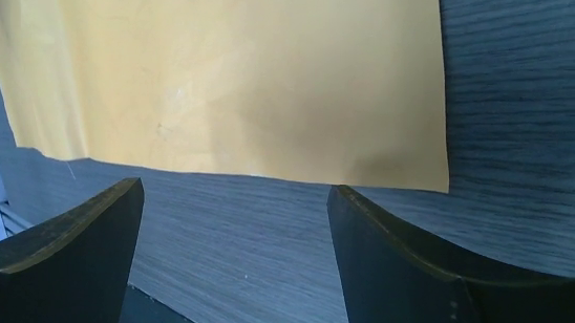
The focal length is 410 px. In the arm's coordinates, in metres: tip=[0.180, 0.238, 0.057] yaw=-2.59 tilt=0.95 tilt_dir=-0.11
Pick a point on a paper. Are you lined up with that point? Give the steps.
Paper: pixel (210, 34)
Spot straight below the gripper: (308, 165)
Error right in the image ≈ -0.059 m
Error up in the image ≈ 0.051 m
Image right, in the arm's axes = (cos(yaw), sin(yaw)) = (cos(-2.59), sin(-2.59)) = (-0.852, -0.524)
Image up, in the arm's axes = (-sin(yaw), cos(yaw)) = (0.524, -0.852)
Move = error right × image right + error up × image up = -0.059 × (-0.852, -0.524) + 0.051 × (0.524, -0.852) = (0.077, -0.013) m
New position = tip + move = (0.180, 0.238) + (0.077, -0.013) = (0.257, 0.225) m
Length of the move = √(0.077² + (-0.013)²) = 0.078 m
Lined up (within 0.02 m)? 0.078 ≥ 0.02, so no
